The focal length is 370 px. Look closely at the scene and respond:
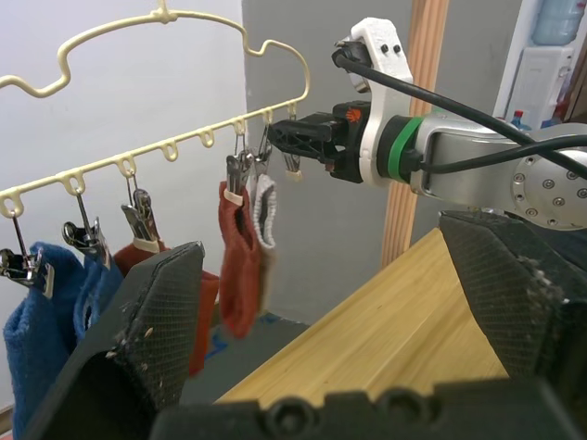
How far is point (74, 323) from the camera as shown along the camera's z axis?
0.889ft

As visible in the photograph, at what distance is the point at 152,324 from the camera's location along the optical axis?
0.070 metres

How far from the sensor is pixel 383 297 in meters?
0.501

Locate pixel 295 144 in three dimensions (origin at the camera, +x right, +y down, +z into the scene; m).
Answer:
(0.001, -0.064, 0.306)

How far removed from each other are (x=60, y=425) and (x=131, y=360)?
0.015m

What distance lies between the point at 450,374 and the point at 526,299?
1.260 feet

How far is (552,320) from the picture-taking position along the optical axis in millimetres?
64

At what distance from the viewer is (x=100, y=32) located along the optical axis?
229 millimetres

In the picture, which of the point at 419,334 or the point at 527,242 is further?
the point at 419,334

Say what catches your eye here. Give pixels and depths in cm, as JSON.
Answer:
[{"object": "light grey sock", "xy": [266, 214], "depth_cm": 37.9}]

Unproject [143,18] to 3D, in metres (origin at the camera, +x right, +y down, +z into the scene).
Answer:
(-0.101, -0.136, 0.241)

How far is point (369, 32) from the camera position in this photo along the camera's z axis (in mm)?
261

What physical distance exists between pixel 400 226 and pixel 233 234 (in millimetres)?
331

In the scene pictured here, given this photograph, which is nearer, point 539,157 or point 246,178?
point 539,157

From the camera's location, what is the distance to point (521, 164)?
0.220 m

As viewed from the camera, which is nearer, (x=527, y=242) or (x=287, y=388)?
(x=527, y=242)

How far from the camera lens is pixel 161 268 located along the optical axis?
0.080 meters
